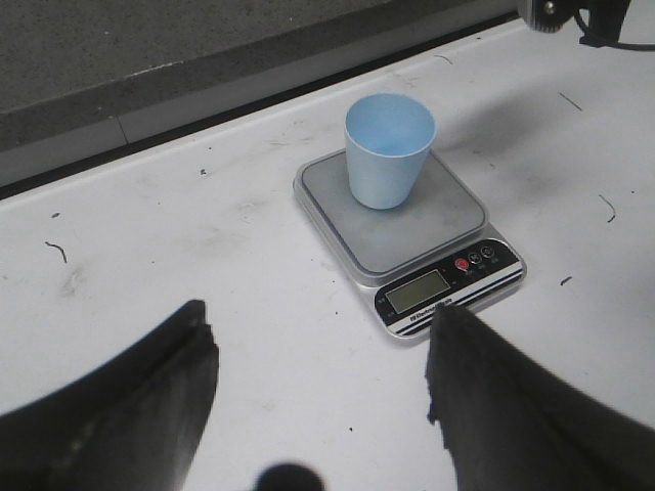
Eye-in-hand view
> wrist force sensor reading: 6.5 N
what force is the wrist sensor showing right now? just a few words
6.5 newtons
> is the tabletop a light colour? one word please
yes
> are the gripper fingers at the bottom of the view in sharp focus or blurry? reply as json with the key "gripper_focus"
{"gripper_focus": "blurry"}
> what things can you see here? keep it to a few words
blue cup, digital scale, white table, gripper fingers
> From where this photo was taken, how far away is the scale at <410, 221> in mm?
approximately 454 millimeters
